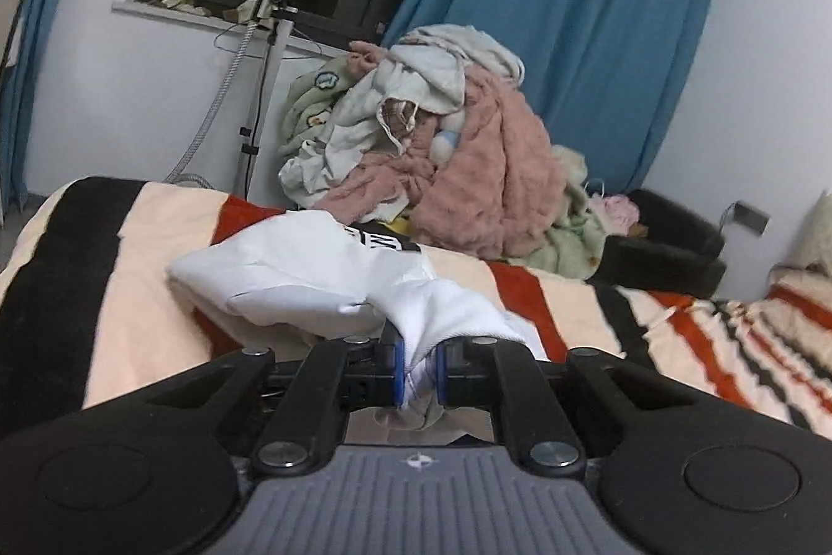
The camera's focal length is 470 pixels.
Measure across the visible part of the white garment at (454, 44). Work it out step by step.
Real span ~ 38.1 cm
Opposite edges: (410, 31), (524, 65)
Span in the image = sqrt((524 - 410)**2 + (65 - 31)**2) = 119 px
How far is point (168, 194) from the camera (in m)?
0.527
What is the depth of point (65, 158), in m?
1.358
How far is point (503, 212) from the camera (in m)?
1.277
